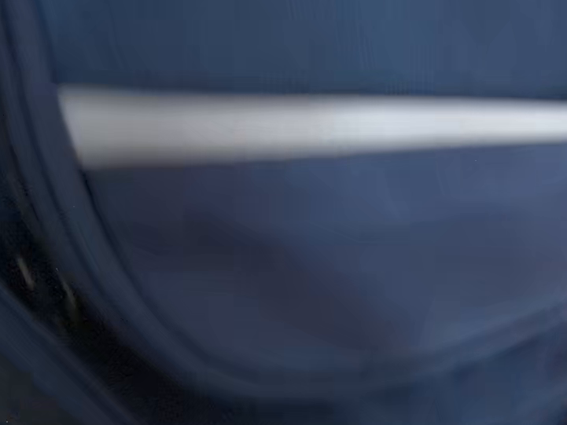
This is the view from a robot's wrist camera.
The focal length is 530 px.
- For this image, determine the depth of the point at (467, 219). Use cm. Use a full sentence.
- Looking through the camera, the point at (467, 219) is about 13.5 centimeters away.
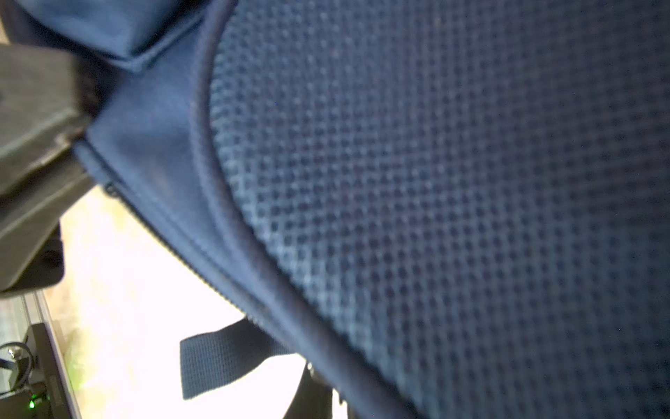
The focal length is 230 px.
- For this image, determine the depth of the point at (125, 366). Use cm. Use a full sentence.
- Looking through the camera, the point at (125, 366) is about 19.8 centimeters away.
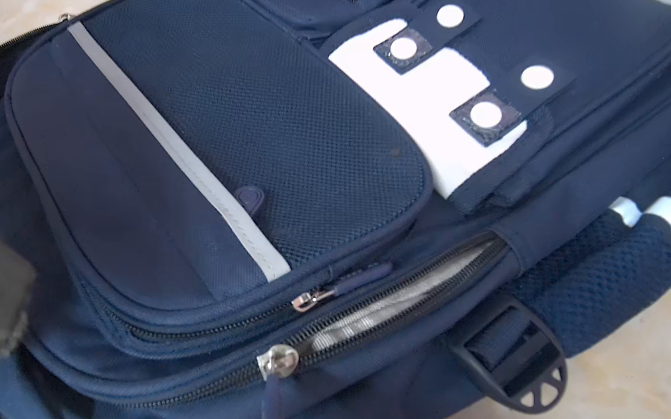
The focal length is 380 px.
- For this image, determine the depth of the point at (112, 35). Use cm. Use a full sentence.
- Looking through the camera, the point at (112, 35) is about 22.0 centimeters away.
